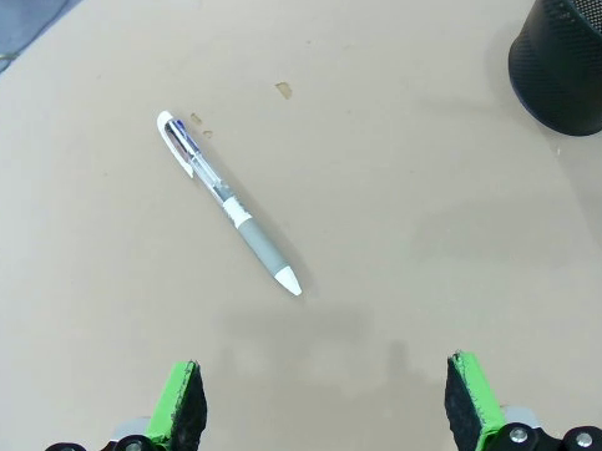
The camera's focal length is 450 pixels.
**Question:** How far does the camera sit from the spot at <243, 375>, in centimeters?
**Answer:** It's roughly 24.5cm from the lens.

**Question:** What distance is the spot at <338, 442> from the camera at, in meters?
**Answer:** About 0.230m from the camera.

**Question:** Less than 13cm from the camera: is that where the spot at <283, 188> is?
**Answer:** Nope

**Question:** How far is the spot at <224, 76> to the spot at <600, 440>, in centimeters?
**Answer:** Looks like 27.2cm.

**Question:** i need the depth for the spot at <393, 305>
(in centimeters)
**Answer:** Roughly 23.8cm from the viewpoint.

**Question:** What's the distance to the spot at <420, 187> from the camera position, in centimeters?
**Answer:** Depth: 24.6cm.

